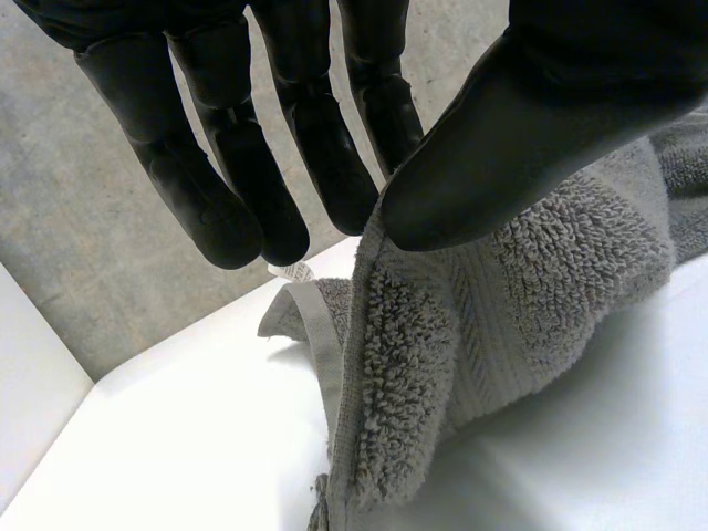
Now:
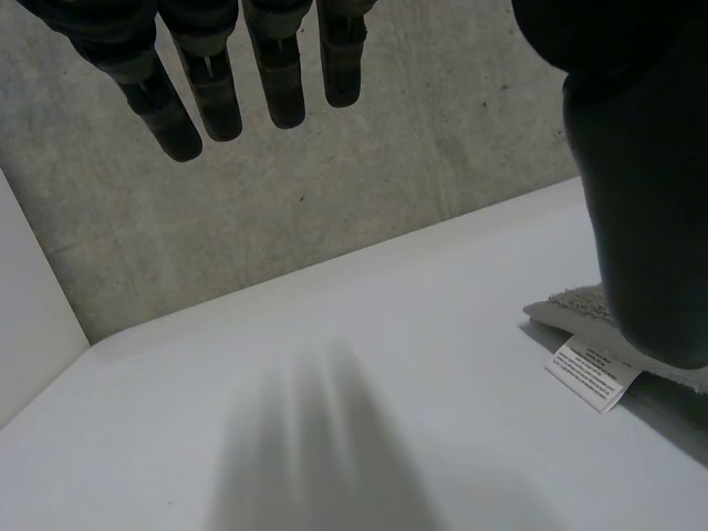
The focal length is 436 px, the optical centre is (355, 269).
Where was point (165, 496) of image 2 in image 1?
out of view
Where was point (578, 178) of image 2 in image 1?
hidden
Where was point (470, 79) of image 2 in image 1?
hidden
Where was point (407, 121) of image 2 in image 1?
hidden
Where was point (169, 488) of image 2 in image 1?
out of view
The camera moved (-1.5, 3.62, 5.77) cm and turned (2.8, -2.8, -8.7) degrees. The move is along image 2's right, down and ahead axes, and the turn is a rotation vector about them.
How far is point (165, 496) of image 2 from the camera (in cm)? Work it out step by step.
In image 1: out of view, so can't triangulate
Depth by eye ≈ 26.2 cm
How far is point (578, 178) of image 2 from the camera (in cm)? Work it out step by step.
In image 1: hidden, so can't triangulate
Depth by eye ≈ 69.4 cm
